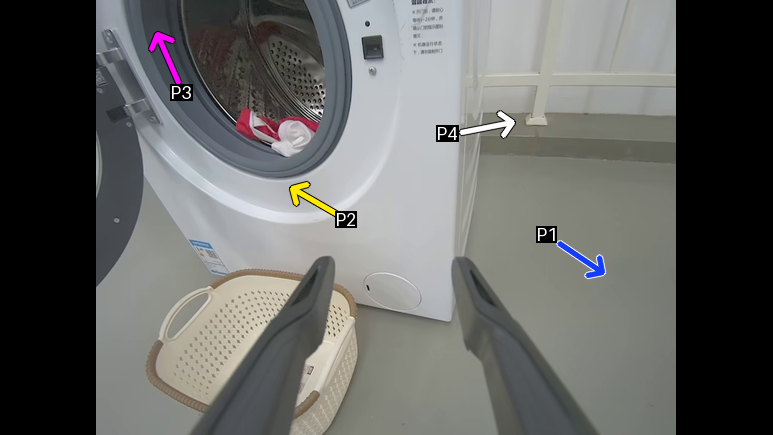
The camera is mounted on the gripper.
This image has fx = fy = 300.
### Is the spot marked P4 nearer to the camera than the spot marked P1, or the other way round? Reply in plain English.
That would be the spot marked P1.

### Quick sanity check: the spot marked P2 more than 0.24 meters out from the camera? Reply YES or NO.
YES

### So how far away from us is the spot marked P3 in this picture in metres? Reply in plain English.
Depth: 0.400 meters.

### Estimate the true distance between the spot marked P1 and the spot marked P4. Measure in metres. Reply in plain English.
Roughly 0.658 meters in a straight line.

